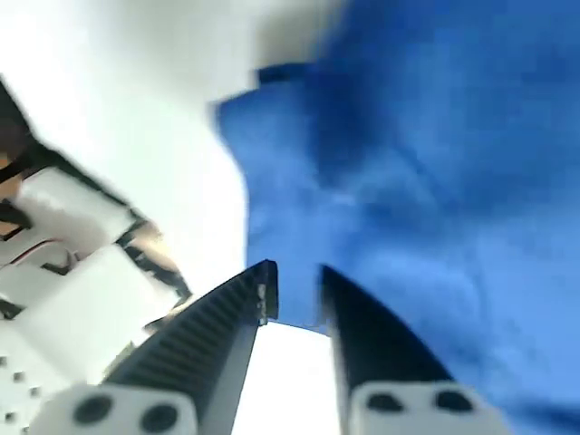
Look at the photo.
1. Who's farther from the camera here, the point at (91,257) or the point at (492,343)?
the point at (91,257)
2. Who's farther from the camera here, the point at (268,23) or the point at (188,198)?
the point at (188,198)
3. Who's farther from the camera here, the point at (236,31) or the point at (96,55)?
the point at (96,55)
4. How far from the camera would you say the point at (278,247) is?
161 millimeters
5. If you stretched a string from the point at (91,257) straight to the point at (188,198), how long would it be?
71 millimeters
6. From the point at (268,23), how far is the point at (236,31)?
11 millimeters
